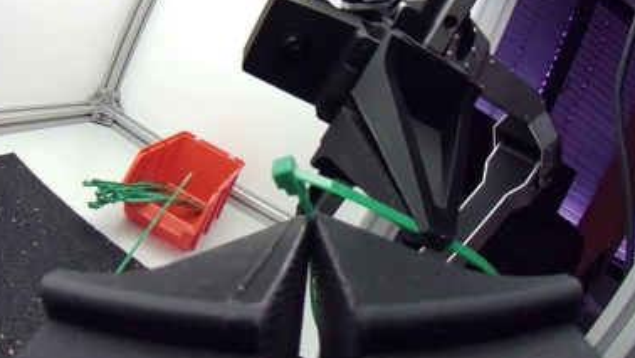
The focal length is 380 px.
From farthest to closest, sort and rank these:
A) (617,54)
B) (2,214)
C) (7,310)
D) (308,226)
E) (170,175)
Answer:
(617,54)
(170,175)
(2,214)
(7,310)
(308,226)

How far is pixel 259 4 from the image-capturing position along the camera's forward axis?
76.0 cm

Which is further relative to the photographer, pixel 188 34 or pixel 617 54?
pixel 617 54

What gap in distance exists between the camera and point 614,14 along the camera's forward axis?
1964 millimetres

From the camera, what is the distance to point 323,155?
0.166m

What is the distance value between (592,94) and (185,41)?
2.641m

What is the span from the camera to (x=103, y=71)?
0.811 m

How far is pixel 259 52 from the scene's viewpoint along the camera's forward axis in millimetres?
178

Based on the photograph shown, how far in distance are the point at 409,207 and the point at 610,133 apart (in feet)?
9.717

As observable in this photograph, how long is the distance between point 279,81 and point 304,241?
11.5 centimetres

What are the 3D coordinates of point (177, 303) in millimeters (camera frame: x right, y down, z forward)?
(-16, 15, 41)

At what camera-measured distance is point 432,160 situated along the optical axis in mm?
132

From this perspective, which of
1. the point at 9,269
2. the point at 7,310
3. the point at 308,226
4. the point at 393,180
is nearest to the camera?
the point at 308,226

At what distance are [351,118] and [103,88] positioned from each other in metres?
0.887

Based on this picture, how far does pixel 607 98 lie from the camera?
212.6 cm

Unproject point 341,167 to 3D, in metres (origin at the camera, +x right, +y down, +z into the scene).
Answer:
(0.010, -0.005, 0.151)

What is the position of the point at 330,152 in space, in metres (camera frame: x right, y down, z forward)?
(0.005, -0.011, 0.162)

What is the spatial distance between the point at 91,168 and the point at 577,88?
277.1cm

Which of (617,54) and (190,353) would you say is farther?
(617,54)

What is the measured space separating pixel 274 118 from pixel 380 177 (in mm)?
711

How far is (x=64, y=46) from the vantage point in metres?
0.643

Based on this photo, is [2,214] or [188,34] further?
[188,34]

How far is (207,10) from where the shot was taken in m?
0.778
